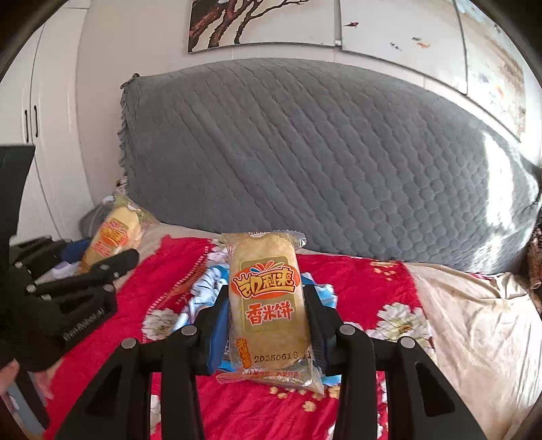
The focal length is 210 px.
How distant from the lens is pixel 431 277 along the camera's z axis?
518 millimetres

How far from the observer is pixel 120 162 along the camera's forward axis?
2.208 feet

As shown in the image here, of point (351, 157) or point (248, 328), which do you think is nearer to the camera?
point (248, 328)

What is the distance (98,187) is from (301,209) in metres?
1.43

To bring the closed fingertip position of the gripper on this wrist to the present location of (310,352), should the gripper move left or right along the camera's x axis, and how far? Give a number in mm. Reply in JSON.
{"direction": "right", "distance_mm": 18}

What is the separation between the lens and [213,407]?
269mm

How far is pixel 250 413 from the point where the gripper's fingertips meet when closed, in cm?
30.4

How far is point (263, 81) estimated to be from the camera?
485 millimetres

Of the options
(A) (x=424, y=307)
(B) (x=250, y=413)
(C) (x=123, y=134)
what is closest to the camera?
(B) (x=250, y=413)

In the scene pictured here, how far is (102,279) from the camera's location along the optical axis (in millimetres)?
96

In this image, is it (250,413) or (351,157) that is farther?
(351,157)

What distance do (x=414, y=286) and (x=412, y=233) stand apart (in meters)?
0.21

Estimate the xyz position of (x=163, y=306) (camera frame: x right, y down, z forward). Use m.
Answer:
(-0.252, 0.167, 0.433)

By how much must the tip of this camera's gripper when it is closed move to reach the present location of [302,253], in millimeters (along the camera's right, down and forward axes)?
(104, 16, 510)

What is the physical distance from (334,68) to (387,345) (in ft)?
2.35

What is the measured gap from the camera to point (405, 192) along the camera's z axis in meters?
0.53

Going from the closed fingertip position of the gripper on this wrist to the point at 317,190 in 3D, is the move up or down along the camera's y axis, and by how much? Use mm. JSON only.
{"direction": "up", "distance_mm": 171}

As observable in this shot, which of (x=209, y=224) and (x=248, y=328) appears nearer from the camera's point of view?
(x=248, y=328)

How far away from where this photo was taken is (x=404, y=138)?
464 millimetres

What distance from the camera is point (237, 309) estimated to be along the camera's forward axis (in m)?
0.10

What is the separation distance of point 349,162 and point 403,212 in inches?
9.59

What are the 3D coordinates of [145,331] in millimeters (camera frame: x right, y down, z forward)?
(-277, 213, 372)

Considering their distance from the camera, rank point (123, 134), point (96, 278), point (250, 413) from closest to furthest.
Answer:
point (96, 278) → point (250, 413) → point (123, 134)

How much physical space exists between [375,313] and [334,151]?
17.32 inches

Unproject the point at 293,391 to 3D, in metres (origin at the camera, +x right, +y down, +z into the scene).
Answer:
(0.044, 0.282, 0.300)

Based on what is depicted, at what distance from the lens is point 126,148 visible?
636 mm

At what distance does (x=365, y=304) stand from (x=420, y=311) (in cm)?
15.4
